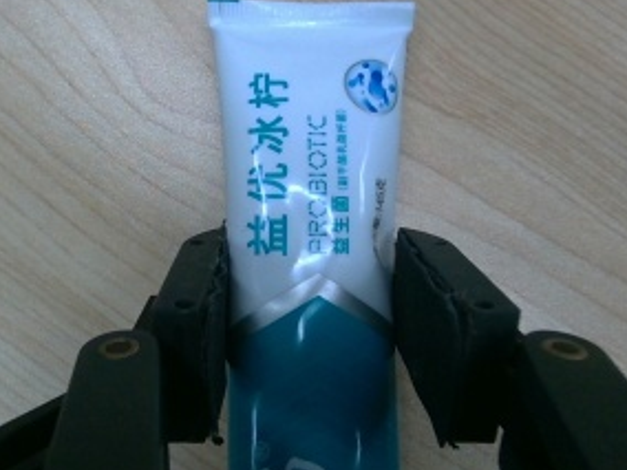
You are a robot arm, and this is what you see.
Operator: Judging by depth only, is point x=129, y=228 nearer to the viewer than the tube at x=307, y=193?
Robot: No.
